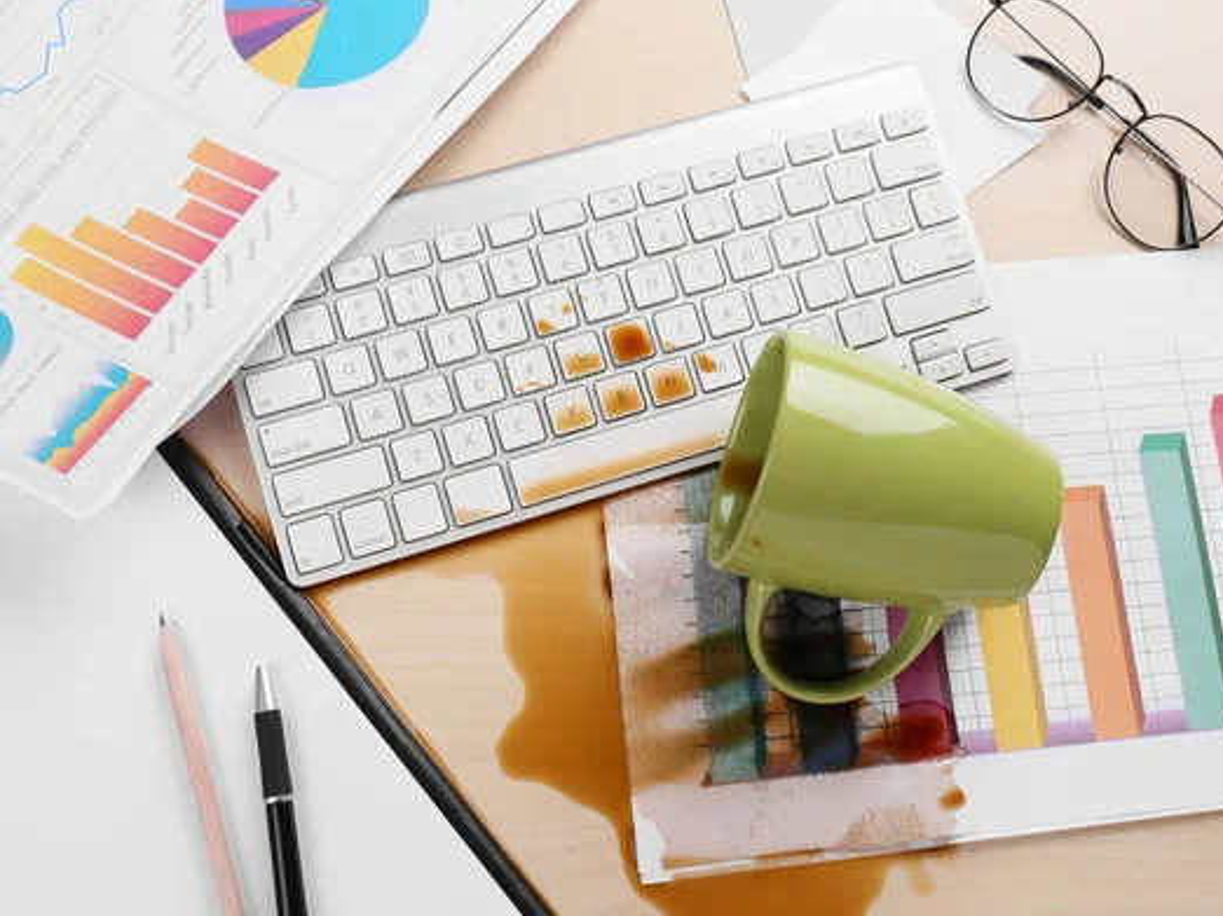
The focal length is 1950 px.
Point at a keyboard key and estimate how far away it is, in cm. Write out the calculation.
Pixel: (622, 450)
Opposite edges: (514, 483), (732, 415)
Size in the image = √((732 - 514)² + (483 - 415)²) = 228 px
Physical size ≈ 8.5 cm
Depth = focal length · physical size / size in the image = 1950 · 8.5 / 228 = 72.7 cm
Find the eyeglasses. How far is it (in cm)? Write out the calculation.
Pixel: (1149, 146)
Opposite edges: (987, 15), (1219, 228)
Size in the image = √((1219 - 987)² + (228 - 15)²) = 315 px
Physical size ≈ 12.6 cm
Depth = focal length · physical size / size in the image = 1950 · 12.6 / 315 = 78.0 cm
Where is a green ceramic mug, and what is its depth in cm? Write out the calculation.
Pixel: (872, 502)
Opposite edges: (722, 460), (1050, 544)
Size in the image = √((1050 - 722)² + (544 - 460)²) = 339 px
Physical size ≈ 11.2 cm
Depth = focal length · physical size / size in the image = 1950 · 11.2 / 339 = 64.4 cm
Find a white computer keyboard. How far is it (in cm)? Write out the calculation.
Pixel: (600, 315)
Opposite edges: (256, 455), (945, 181)
Size in the image = √((945 - 256)² + (455 - 181)²) = 741 px
Physical size ≈ 28.0 cm
Depth = focal length · physical size / size in the image = 1950 · 28.0 / 741 = 73.7 cm
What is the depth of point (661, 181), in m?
0.751
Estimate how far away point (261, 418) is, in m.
0.722
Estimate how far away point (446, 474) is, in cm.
72.2
